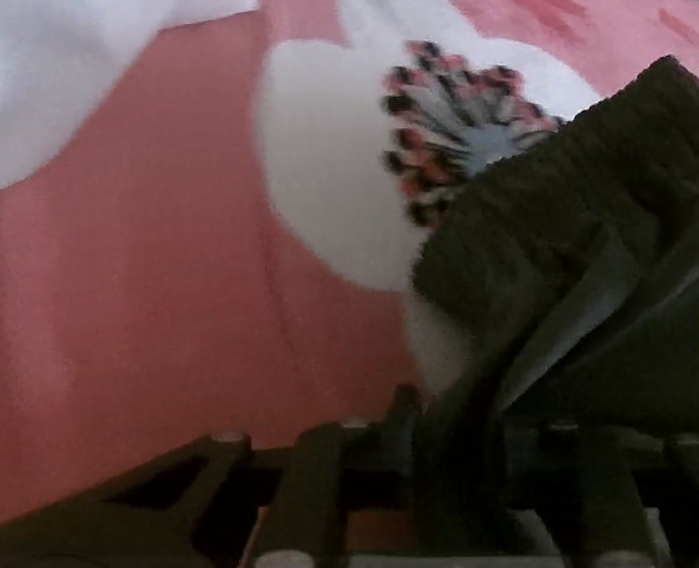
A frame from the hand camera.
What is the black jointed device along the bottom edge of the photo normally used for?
It is a gripper, used for grasping and holding objects.
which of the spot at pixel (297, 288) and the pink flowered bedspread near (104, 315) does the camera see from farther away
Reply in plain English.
The spot at pixel (297, 288) is deeper.
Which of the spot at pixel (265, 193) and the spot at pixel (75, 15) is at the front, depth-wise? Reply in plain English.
The spot at pixel (75, 15) is closest.
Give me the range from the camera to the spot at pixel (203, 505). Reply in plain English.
Roughly 74 mm.
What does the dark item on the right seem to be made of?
Soft woven or knitted fabric
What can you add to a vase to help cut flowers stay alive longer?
Fresh water and flower food
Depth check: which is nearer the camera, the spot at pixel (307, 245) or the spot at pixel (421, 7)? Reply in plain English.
That would be the spot at pixel (307, 245).
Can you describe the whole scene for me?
A dark piece of fabric with a gathered edge hangs on the right, over a black gripper at the bottom of the view. Behind it is a pink cloth printed with a large white flower that has a dark, speckled center. The picture is a little blurry and dim.
